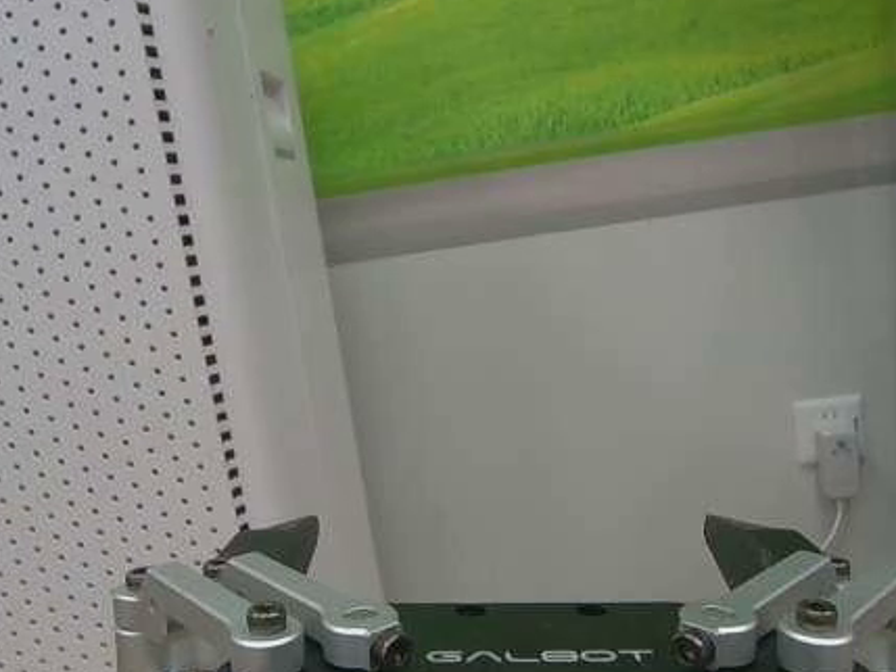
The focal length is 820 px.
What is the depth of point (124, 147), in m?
0.536
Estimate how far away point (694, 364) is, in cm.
102.8
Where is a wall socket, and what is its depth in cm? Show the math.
Location: (817, 414)
Endpoints: (794, 432), (861, 426)
Span in pixels = √((861 - 794)² + (432 - 426)²) = 67 px
True span ≈ 8.0 cm
Depth = focal length · true span / span in pixels = 820 · 8.0 / 67 = 97.9 cm
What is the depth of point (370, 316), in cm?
103.8
